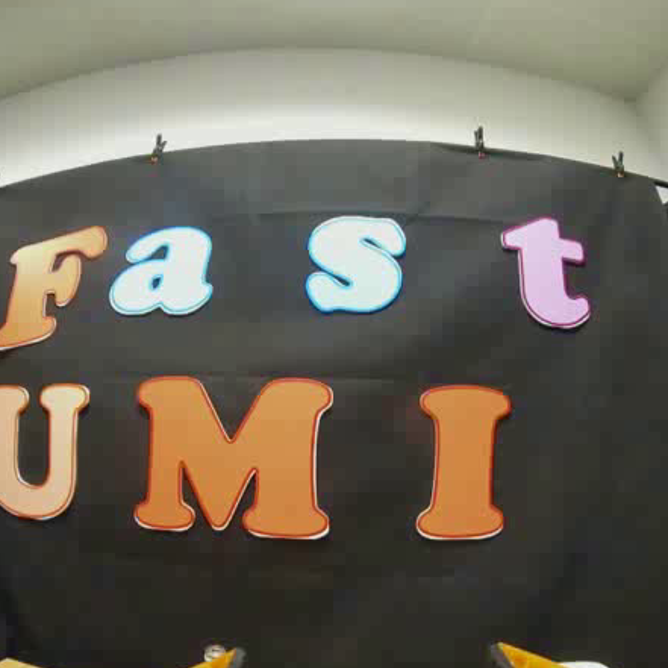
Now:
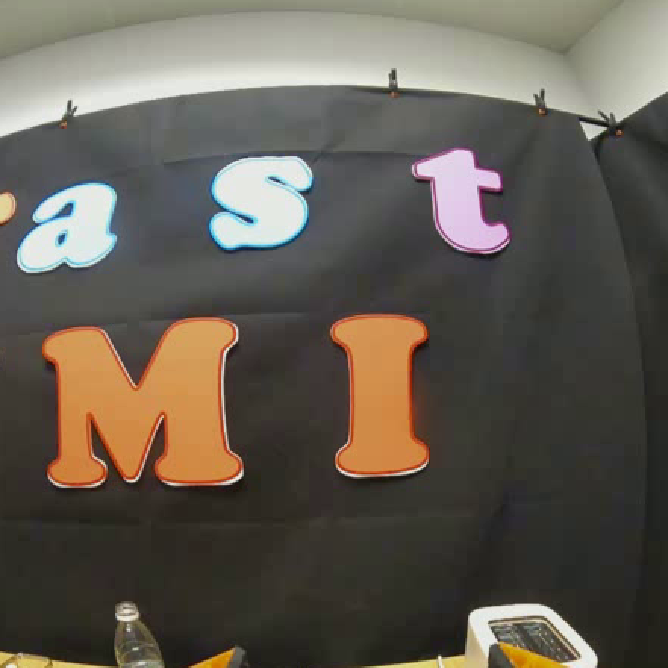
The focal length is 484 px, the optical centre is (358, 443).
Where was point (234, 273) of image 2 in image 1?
[329, 335]
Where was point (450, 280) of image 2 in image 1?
[533, 353]
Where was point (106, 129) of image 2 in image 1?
[199, 171]
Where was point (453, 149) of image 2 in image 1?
[539, 217]
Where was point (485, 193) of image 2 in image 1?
[568, 264]
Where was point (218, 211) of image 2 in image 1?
[315, 270]
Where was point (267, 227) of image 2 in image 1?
[362, 292]
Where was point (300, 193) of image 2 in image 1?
[394, 257]
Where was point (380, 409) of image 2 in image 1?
[462, 477]
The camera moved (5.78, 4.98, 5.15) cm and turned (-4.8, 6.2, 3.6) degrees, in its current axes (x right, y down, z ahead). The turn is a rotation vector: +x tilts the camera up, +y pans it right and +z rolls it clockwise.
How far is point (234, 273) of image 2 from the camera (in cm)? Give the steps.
In image 1: (329, 335)
Lens distortion: too large to triangulate
Depth ≈ 76.2 cm
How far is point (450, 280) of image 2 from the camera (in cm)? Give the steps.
In image 1: (533, 353)
Lens distortion: too large to triangulate
Depth ≈ 81.6 cm
